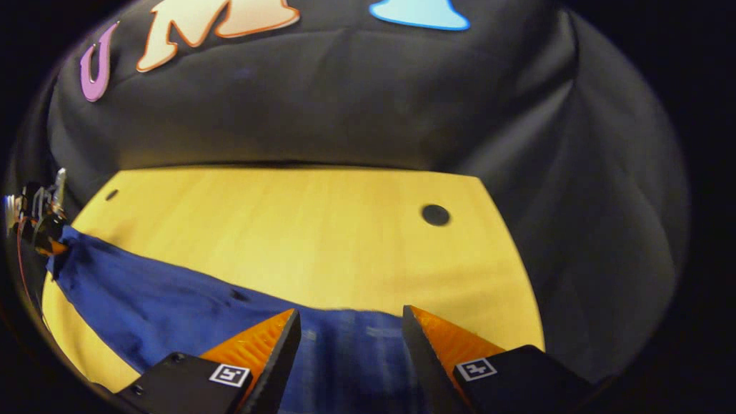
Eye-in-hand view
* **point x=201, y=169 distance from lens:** 0.495 m.
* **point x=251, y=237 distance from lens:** 0.340 m.
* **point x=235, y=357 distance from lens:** 0.073 m.
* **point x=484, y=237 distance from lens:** 0.363 m.
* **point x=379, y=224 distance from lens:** 0.380 m.
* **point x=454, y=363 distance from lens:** 0.076 m.
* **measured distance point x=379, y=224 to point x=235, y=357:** 0.321 m.
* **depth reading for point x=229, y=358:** 0.070 m.
